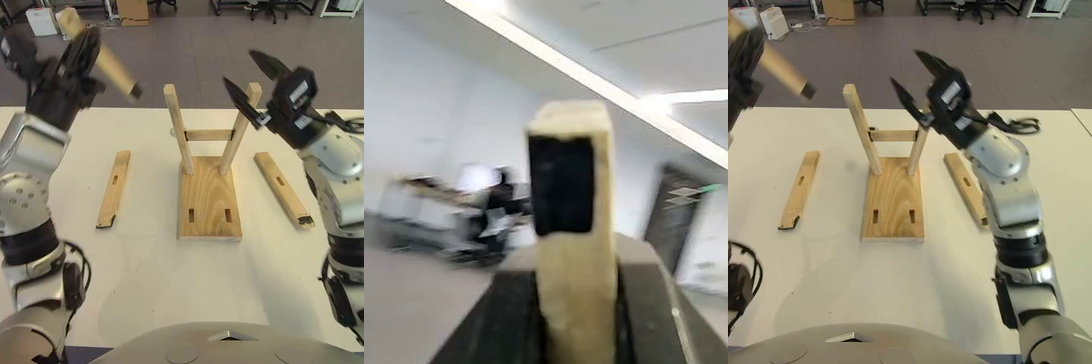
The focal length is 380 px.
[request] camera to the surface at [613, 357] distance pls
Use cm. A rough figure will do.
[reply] 7
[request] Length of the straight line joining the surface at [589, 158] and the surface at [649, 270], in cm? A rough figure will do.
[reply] 3
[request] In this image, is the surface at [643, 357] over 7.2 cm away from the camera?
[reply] Nope
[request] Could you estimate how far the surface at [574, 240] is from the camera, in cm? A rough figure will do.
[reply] 6
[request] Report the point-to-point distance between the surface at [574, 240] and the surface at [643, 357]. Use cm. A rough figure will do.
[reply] 2
